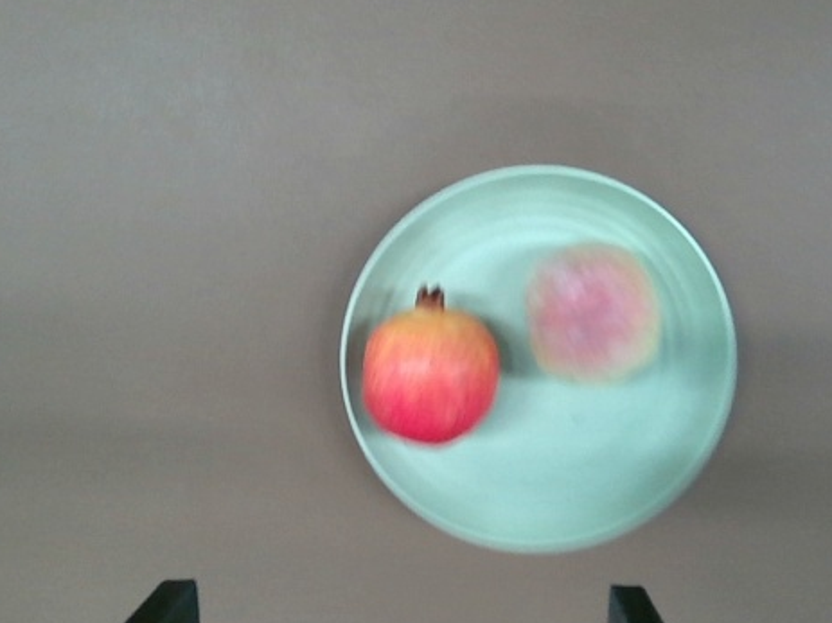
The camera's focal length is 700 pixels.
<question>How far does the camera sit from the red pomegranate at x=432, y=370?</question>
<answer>Approximately 34 cm.</answer>
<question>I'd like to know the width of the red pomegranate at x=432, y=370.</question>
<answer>Something like 7 cm.</answer>
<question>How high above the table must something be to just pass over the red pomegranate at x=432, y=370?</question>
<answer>It reaches 8 cm.</answer>
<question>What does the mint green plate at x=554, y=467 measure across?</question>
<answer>About 23 cm.</answer>
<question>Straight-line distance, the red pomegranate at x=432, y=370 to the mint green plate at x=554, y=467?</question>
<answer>13 cm or so.</answer>
